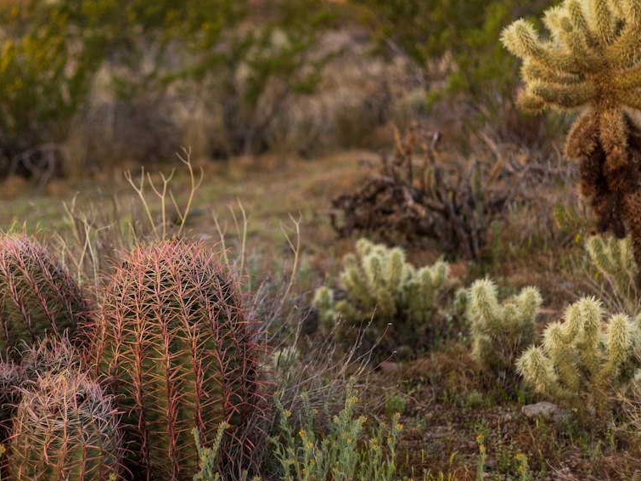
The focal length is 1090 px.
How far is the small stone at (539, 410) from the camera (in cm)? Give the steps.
Endpoints: (521, 411), (562, 412)
Physical size ≈ 17.7 cm
Size in the image = √((562 − 521)² + (412 − 411)²) = 41 px
Depth = focal length × physical size / size in the image = 1090 × 17.7 / 41 = 470.6 cm
